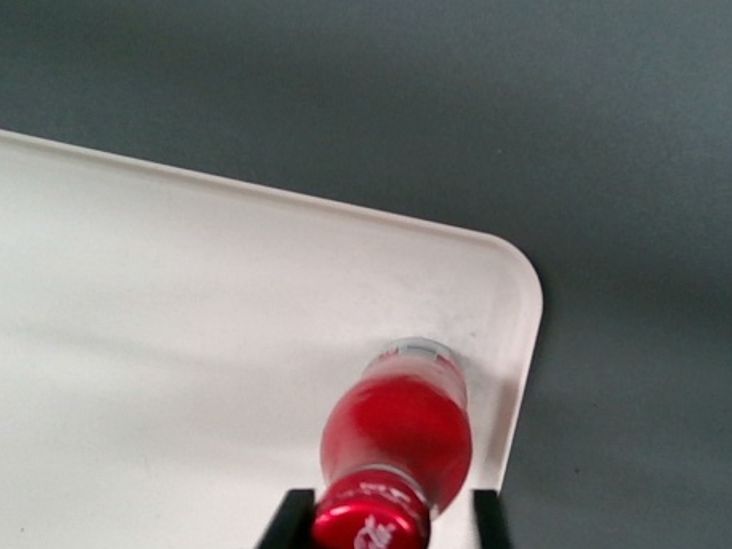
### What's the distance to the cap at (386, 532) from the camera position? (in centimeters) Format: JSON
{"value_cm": 13.1}

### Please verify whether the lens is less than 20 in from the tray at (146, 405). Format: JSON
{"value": true}

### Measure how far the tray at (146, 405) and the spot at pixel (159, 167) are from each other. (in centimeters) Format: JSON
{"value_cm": 12.4}

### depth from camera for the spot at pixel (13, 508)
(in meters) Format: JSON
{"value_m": 0.341}

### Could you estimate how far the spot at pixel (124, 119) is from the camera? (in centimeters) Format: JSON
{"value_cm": 33.3}

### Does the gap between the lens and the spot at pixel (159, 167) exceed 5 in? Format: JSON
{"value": true}

